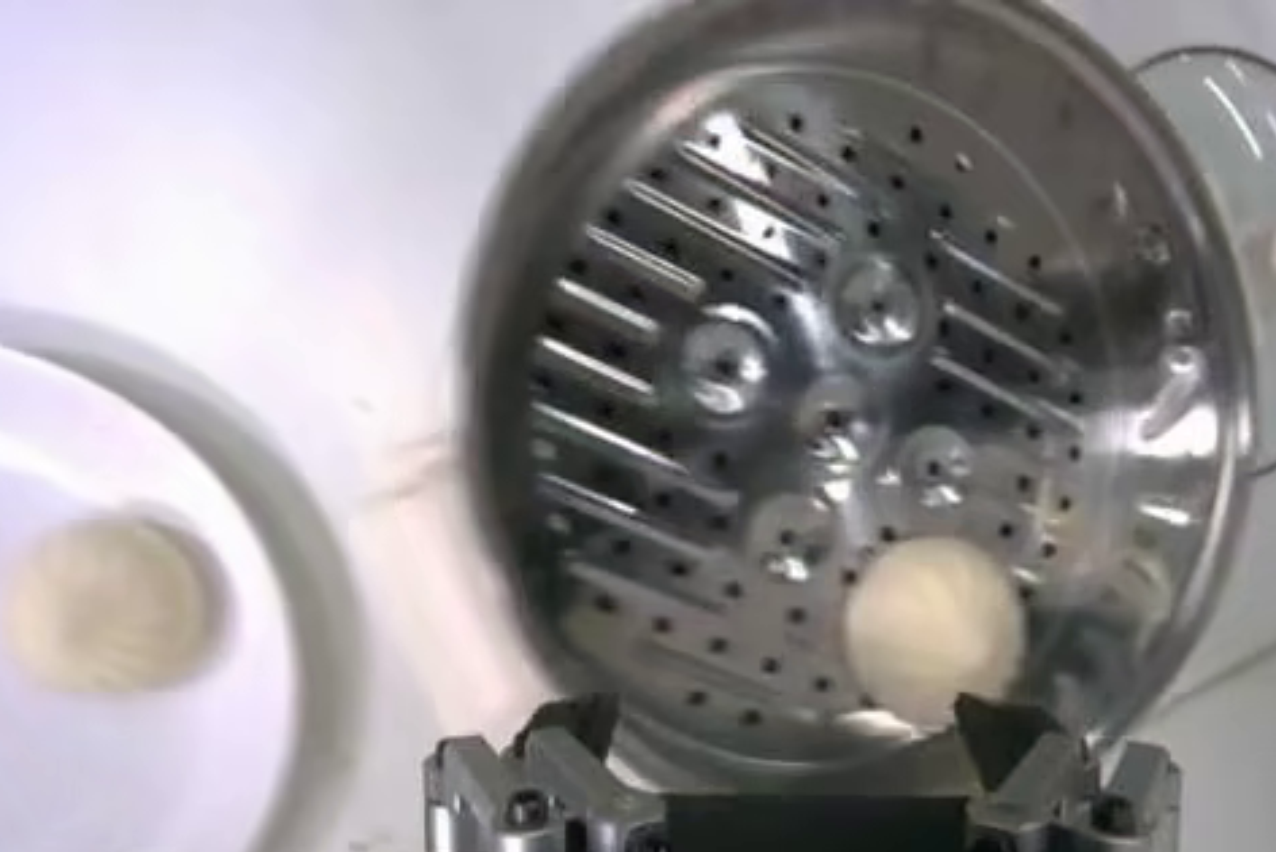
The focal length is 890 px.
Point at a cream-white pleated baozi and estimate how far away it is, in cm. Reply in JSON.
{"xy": [109, 596], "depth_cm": 41.1}
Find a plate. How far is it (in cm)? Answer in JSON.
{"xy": [68, 810], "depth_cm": 41.4}
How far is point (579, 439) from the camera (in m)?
0.340
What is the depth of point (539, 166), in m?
0.267
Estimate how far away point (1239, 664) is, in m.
0.628
